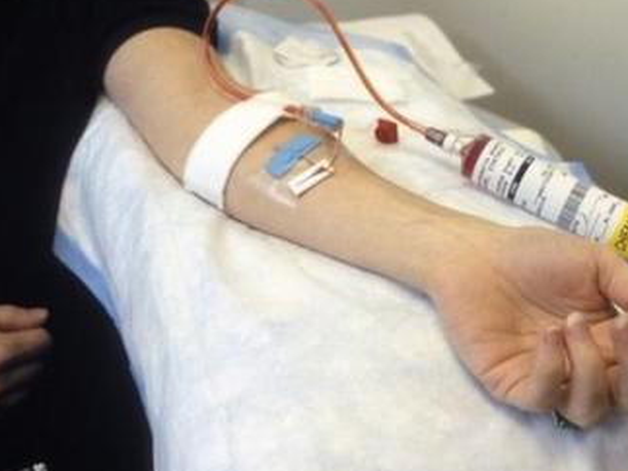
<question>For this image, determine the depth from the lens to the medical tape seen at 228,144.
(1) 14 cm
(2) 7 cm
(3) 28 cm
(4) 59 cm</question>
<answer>(4) 59 cm</answer>
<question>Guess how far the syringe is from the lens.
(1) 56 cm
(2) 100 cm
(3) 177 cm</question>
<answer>(1) 56 cm</answer>
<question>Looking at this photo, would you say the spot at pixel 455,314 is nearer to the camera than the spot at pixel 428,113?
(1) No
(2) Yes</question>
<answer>(2) Yes</answer>
